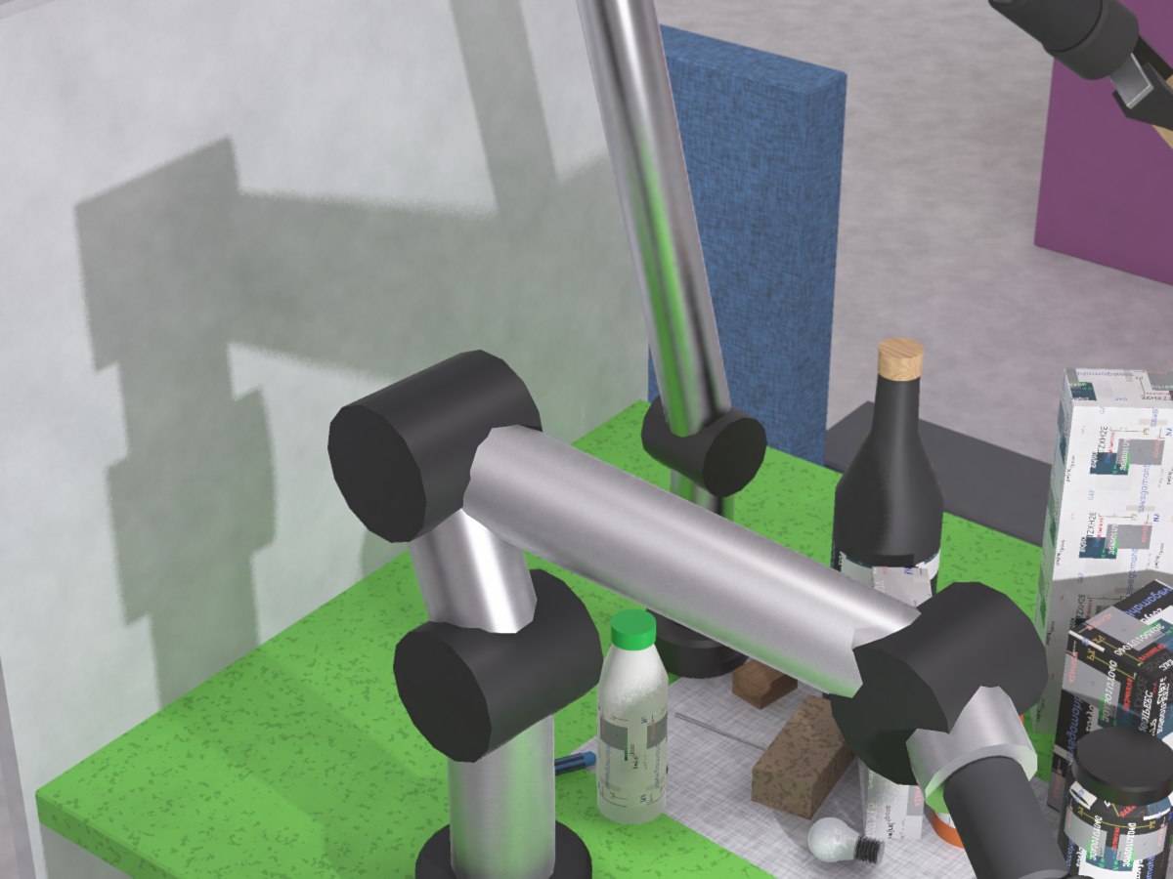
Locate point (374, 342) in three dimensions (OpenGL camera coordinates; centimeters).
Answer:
(-16.2, 7.5, -173.8)

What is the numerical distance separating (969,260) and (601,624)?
2598mm

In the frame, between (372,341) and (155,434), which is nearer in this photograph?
(155,434)

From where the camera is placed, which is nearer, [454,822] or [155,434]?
[454,822]

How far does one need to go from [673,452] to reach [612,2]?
36.3cm

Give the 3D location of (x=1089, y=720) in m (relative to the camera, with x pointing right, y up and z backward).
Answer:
(0.336, -0.188, -1.512)

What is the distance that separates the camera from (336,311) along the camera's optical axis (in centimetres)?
169.0

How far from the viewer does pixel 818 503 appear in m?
1.919

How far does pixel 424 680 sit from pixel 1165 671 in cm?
48.0

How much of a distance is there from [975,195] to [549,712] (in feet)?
10.688

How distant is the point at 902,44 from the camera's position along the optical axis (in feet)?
17.082

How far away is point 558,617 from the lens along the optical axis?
137.4 cm

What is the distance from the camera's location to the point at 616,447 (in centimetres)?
200.0

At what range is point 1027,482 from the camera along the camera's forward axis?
3.003 meters

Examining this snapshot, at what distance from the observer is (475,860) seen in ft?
4.699

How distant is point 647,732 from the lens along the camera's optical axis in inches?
59.84

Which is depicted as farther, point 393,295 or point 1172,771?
point 393,295
